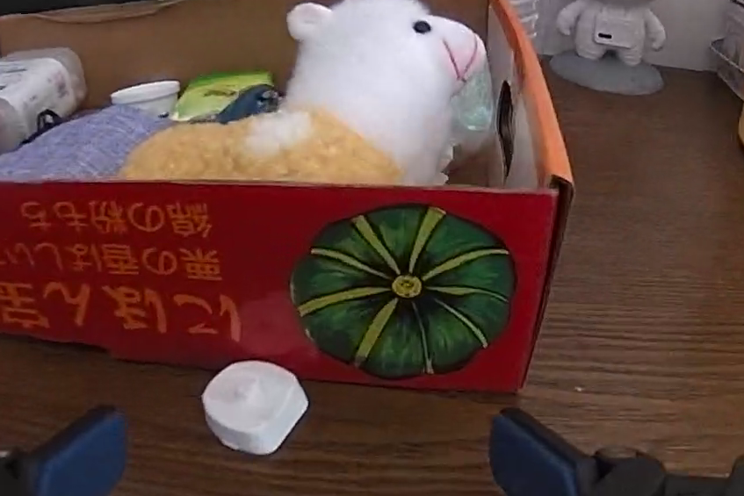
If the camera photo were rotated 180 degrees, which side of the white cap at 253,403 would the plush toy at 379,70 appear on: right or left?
Left.
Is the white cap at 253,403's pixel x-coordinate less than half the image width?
Yes.
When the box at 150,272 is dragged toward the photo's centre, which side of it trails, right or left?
Left.
